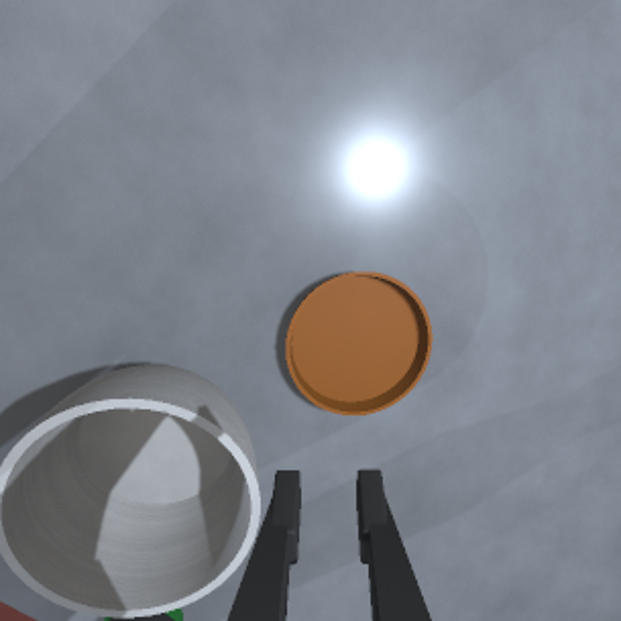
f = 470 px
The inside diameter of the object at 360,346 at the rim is 88 mm.
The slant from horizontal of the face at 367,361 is 0°.
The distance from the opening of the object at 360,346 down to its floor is 12 mm.
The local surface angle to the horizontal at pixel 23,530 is 89°.
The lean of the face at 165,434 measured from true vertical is 90°.
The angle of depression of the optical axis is 75°.
